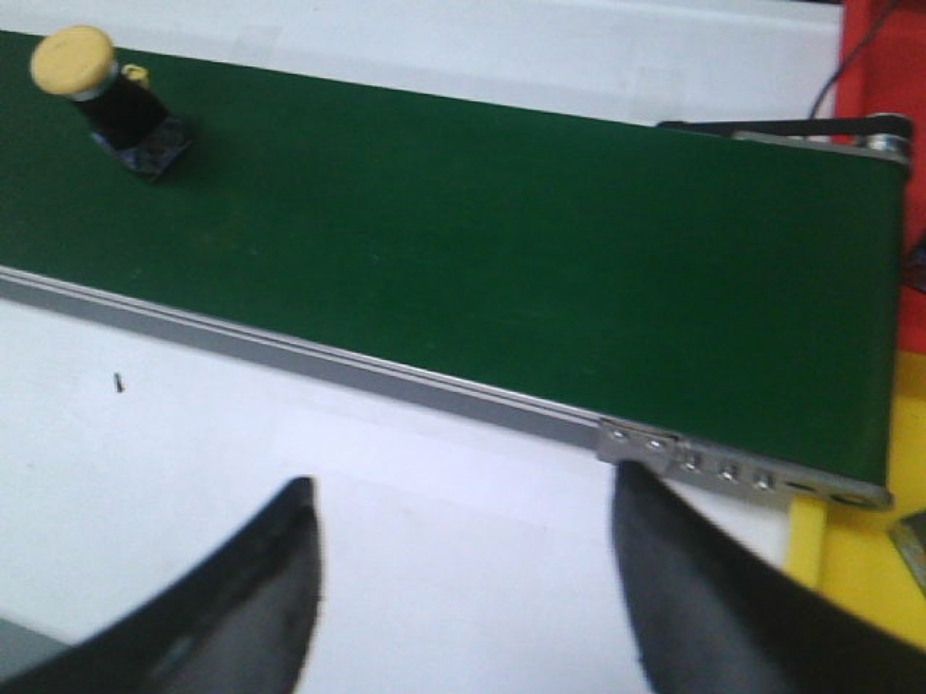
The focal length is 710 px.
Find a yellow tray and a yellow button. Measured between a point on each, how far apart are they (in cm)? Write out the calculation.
Yellow tray: at (844, 555), depth ≈ 32.6 cm
Yellow button: at (73, 58), depth ≈ 33.0 cm
Difference in the image plane ≈ 42.1 cm
Depth difference = 33.0 − 32.6 = 0.4 cm
Total distance = √(difference in the image plane² + depth difference²) = √(42.1² + 0.4²) = 42.1 cm
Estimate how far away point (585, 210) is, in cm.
33.8
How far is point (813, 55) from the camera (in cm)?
43.4
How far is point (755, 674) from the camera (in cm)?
6.4
